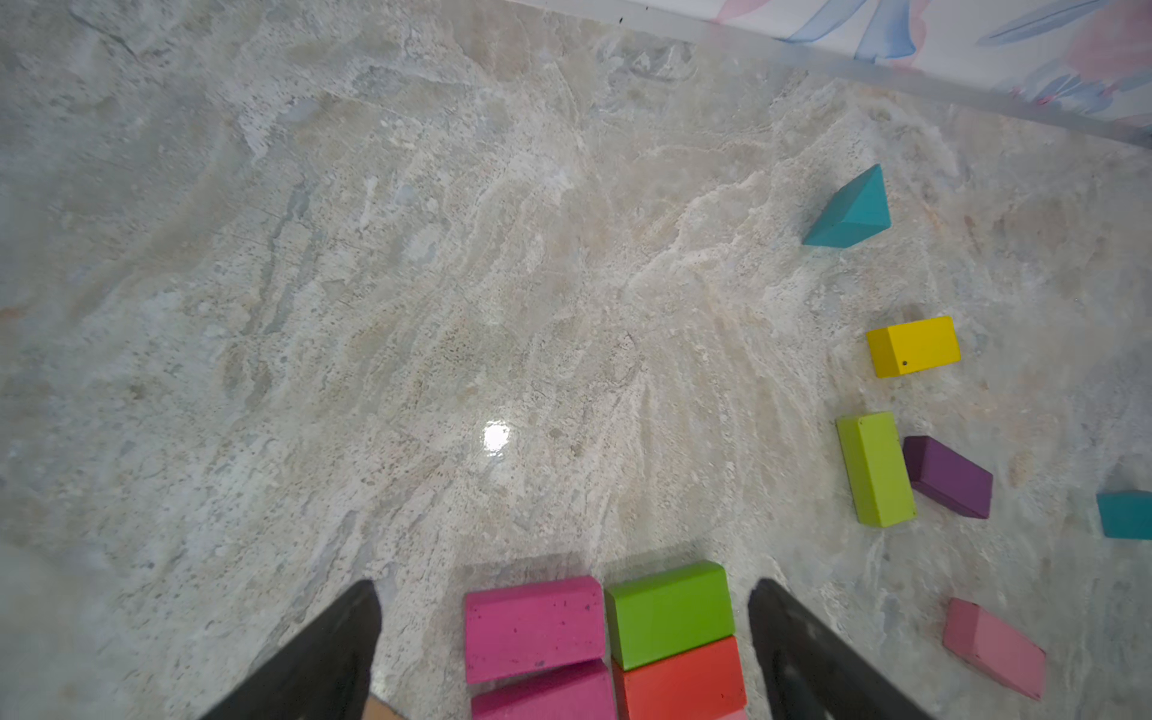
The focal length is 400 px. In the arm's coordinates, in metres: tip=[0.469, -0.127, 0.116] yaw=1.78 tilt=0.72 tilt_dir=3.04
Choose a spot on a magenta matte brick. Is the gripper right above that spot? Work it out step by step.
Magenta matte brick: at (534, 628)
Going straight down, the gripper lands at: (513, 527)
Gap right in the picture ≈ 0.008 m
Gap up in the picture ≈ -0.036 m
Picture right, in the arm's axes = (cos(yaw), sin(yaw)) = (cos(1.78), sin(1.78)) = (-0.208, 0.978)
Picture up, in the arm's axes = (-sin(yaw), cos(yaw)) = (-0.978, -0.208)
Move = gap right · picture right + gap up · picture up = 0.008 · (-0.208, 0.978) + (-0.036) · (-0.978, -0.208) = (0.034, 0.015) m
Goal = tip + move = (0.469, -0.127) + (0.034, 0.015) = (0.503, -0.112) m
Length of the move = √(0.034² + 0.015²) = 0.037 m
Lined up (within 0.02 m)? 0.037 ≥ 0.02, so no
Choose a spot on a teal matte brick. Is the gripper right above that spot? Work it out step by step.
Teal matte brick: at (854, 216)
Going straight down, the gripper lands at: (513, 527)
Gap right in the picture ≈ 0.198 m
Gap up in the picture ≈ 0.162 m
Picture right, in the arm's axes = (cos(yaw), sin(yaw)) = (cos(1.78), sin(1.78)) = (-0.208, 0.978)
Picture up, in the arm's axes = (-sin(yaw), cos(yaw)) = (-0.978, -0.208)
Move = gap right · picture right + gap up · picture up = 0.198 · (-0.208, 0.978) + 0.162 · (-0.978, -0.208) = (-0.200, 0.160) m
Goal = tip + move = (0.469, -0.127) + (-0.200, 0.160) = (0.269, 0.033) m
Length of the move = √((-0.200)² + 0.160²) = 0.256 m
Lined up (within 0.02 m)? 0.256 ≥ 0.02, so no
